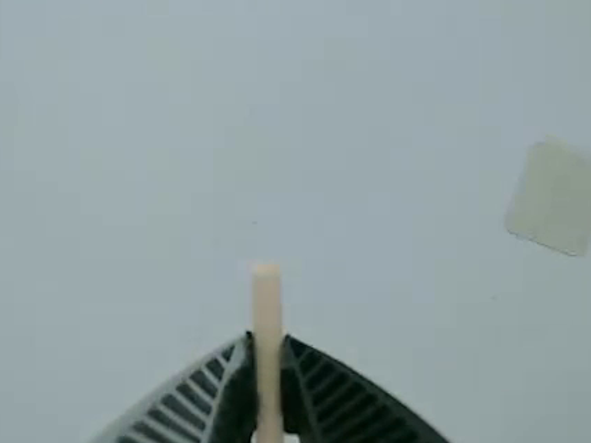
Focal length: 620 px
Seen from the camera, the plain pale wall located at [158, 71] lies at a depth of 319 mm.
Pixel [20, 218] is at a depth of 318 mm.
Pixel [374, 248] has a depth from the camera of 346 mm.
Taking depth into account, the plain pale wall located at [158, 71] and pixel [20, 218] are 100 mm apart.
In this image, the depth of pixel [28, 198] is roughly 318 mm.
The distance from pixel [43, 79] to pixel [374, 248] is 189 mm.
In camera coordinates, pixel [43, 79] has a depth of 311 mm.
